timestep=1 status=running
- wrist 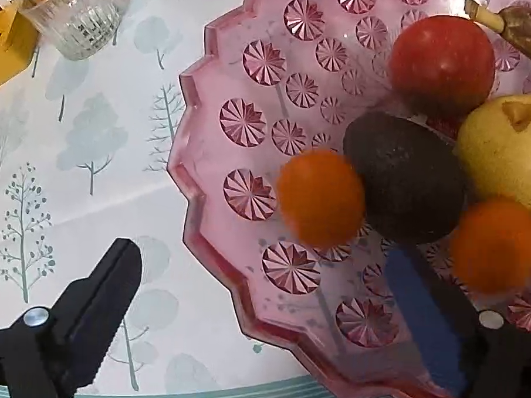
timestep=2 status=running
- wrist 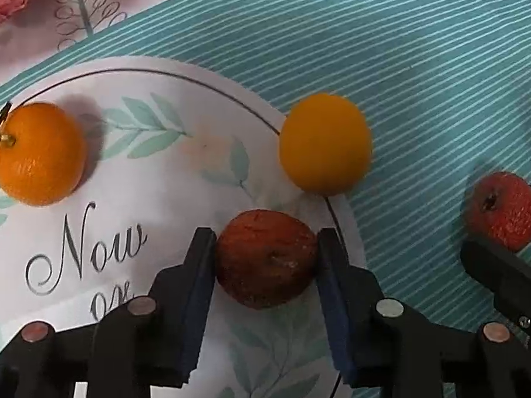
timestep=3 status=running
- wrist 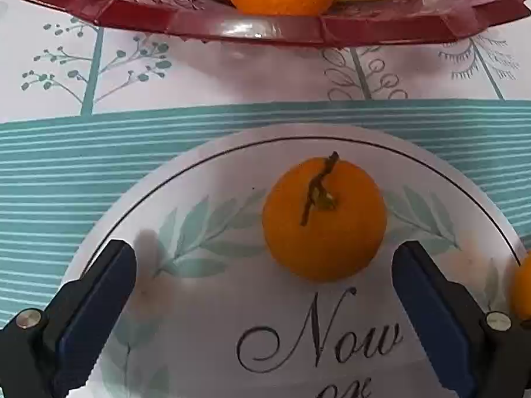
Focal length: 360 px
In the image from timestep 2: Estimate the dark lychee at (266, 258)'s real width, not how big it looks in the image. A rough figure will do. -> 3 centimeters
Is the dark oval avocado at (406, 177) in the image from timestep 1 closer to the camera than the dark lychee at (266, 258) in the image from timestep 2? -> no
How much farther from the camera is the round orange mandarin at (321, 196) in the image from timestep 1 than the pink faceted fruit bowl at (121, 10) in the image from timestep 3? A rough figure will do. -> 7 centimeters
